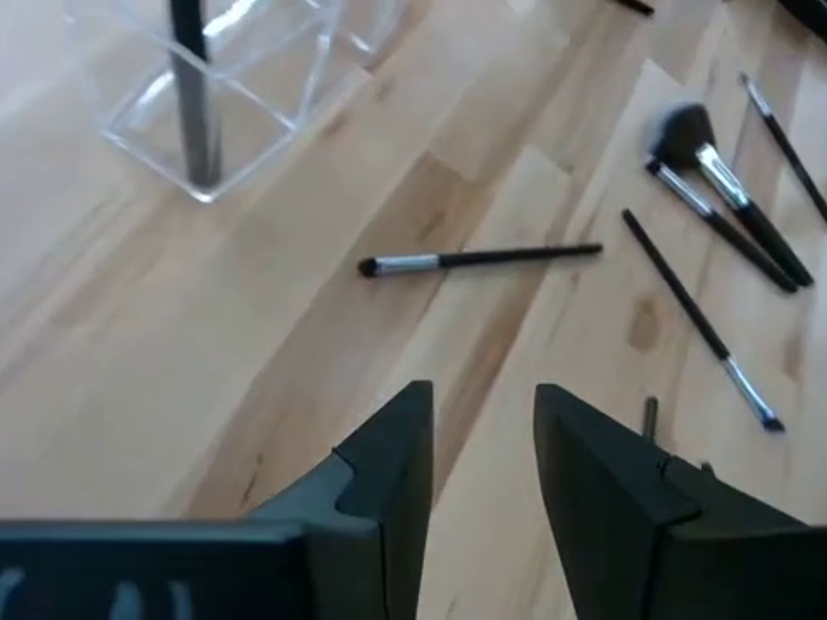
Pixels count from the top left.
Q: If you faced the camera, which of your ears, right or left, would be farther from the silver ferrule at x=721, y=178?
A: right
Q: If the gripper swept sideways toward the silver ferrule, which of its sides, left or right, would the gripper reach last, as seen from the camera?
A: right
